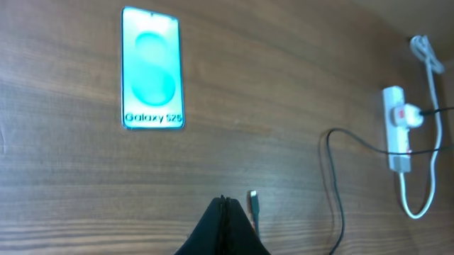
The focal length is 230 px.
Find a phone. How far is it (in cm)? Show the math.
Position in the image: (152, 83)
Edge pixels: (121, 67), (180, 66)
Size in the image = sqrt((180 - 121)^2 + (67 - 66)^2) = 59 px
Real size ≈ 6.8 cm
Depth = focal length * real size / size in the image = 230 * 6.8 / 59 = 26.5 cm
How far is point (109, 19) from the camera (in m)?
0.263
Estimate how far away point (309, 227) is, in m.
0.365
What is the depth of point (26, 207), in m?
0.200
